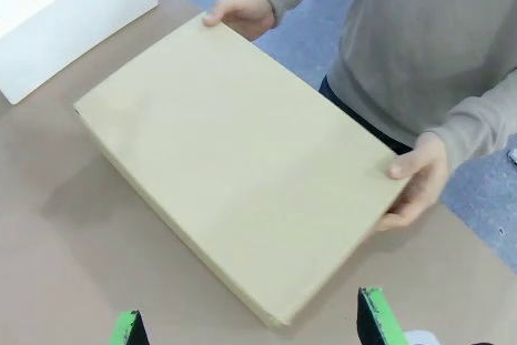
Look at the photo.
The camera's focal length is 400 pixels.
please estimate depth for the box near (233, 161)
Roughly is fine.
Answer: Approx. 42 centimeters
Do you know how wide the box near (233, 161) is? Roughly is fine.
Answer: Approx. 23 centimeters
